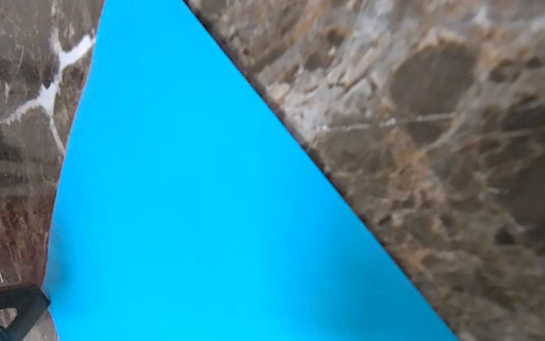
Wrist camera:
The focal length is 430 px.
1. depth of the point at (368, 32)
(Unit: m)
About 0.094 m.
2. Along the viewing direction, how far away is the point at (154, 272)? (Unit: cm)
Maybe 16.0 cm.
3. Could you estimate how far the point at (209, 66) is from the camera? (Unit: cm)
13.0 cm from the camera.
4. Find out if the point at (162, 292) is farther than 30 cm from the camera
No.
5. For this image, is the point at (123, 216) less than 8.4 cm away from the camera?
No.
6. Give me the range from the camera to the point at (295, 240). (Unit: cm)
It's 10.9 cm away.
